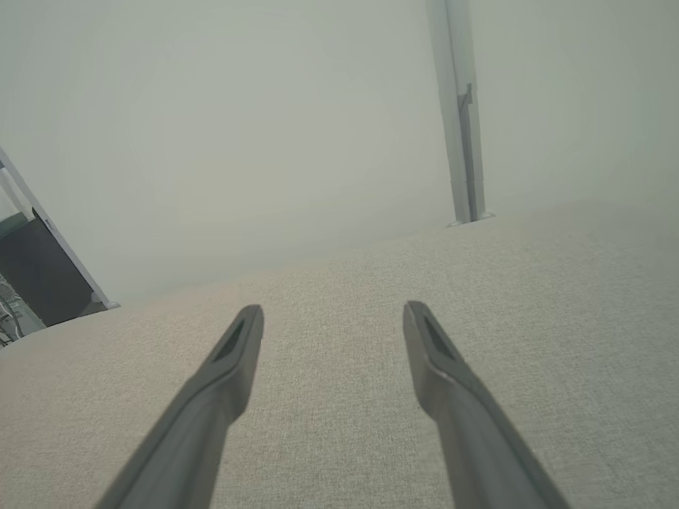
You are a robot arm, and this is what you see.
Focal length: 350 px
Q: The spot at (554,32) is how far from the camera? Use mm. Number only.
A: 650
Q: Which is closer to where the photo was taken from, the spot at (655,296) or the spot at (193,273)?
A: spot at (655,296)
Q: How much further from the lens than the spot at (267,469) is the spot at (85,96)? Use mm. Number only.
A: 496
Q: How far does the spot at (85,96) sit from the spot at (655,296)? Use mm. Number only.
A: 977
